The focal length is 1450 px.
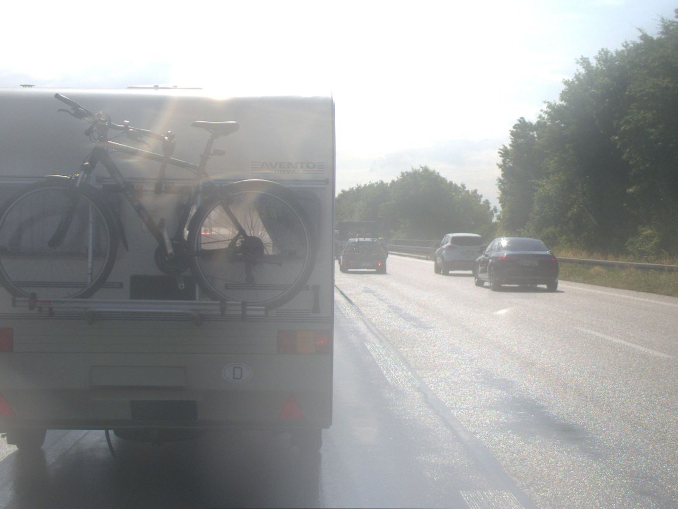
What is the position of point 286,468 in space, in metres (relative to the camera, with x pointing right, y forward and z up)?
(-0.30, 8.13, -1.19)

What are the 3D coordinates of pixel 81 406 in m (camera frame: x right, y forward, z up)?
(-1.43, 8.07, -0.84)

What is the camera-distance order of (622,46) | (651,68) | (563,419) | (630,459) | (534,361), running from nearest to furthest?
1. (630,459)
2. (563,419)
3. (534,361)
4. (651,68)
5. (622,46)

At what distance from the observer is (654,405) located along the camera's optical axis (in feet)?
43.1

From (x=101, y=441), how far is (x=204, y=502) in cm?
67

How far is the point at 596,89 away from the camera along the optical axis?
2592 inches

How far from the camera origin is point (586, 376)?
52.2ft

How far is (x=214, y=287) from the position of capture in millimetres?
7960

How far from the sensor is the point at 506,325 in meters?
24.6

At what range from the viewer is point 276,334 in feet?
26.6

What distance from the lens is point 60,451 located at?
8183mm

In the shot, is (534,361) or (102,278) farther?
(534,361)

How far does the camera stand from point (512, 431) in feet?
36.9

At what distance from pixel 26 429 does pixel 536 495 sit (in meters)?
2.95

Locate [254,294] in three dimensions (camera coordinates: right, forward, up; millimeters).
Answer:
(-469, 8048, -221)

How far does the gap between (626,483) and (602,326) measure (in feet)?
52.1

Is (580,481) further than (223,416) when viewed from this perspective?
Yes

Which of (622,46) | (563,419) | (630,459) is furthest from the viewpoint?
(622,46)

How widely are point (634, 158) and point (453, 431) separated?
53.0 metres

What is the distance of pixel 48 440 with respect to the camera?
396 inches

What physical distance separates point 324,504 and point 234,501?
53 cm

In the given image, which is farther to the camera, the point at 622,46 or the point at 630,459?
the point at 622,46

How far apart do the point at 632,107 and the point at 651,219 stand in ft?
29.4
